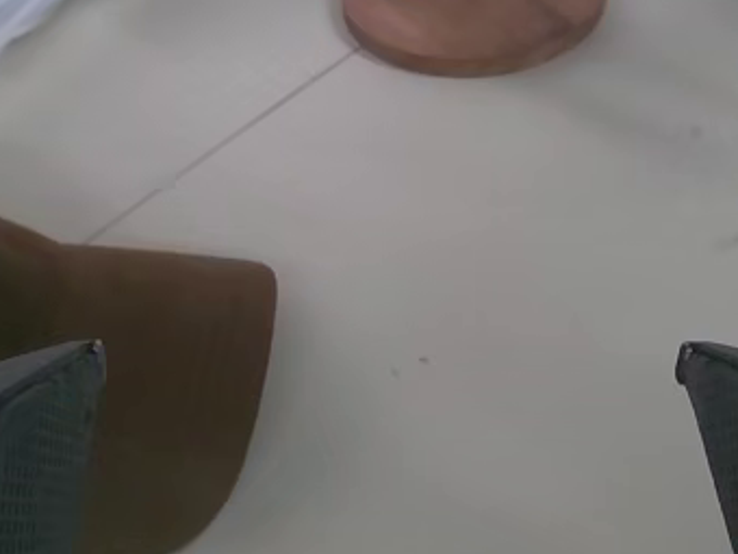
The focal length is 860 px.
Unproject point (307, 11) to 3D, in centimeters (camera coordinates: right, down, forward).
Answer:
(-3.4, -14.4, 46.7)

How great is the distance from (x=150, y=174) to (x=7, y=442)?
0.336 metres

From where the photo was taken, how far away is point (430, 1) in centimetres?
44.5

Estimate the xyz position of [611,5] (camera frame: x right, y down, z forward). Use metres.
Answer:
(0.123, -0.139, 0.447)

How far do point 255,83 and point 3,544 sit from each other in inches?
15.02

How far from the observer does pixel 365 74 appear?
1.408ft

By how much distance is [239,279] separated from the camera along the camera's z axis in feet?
1.079

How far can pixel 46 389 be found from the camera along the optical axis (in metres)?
0.083

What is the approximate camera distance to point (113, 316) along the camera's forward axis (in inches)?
12.06

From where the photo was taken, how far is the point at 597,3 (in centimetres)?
43.2

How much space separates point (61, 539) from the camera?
86mm

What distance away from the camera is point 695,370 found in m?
0.104

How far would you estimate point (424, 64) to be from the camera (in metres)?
0.423

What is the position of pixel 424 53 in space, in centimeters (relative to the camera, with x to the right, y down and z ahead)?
(2.6, -10.9, 42.0)
